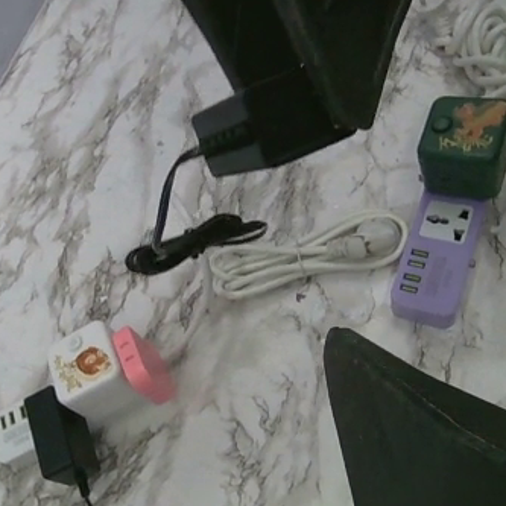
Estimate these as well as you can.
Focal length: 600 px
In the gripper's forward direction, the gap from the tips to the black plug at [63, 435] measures 4.7 in.
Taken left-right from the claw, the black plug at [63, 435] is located 3.2 in left.
